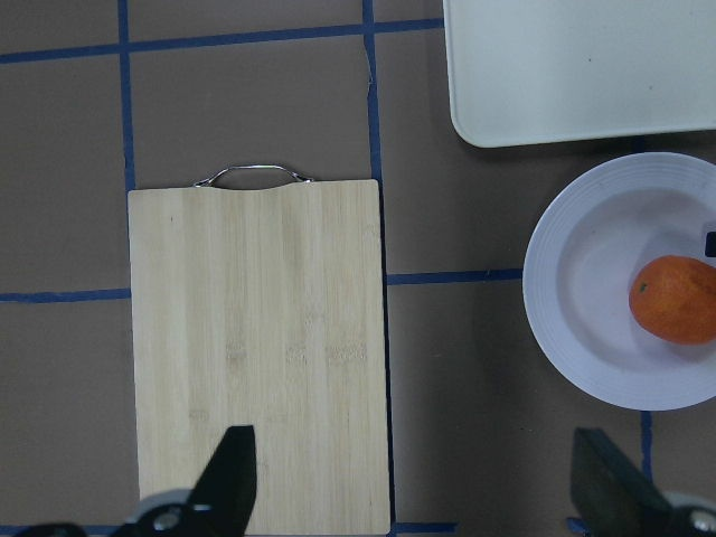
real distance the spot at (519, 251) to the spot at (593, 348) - 0.11m
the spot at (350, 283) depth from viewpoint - 0.50m
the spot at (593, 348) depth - 0.47m
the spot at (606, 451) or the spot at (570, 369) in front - the spot at (606, 451)
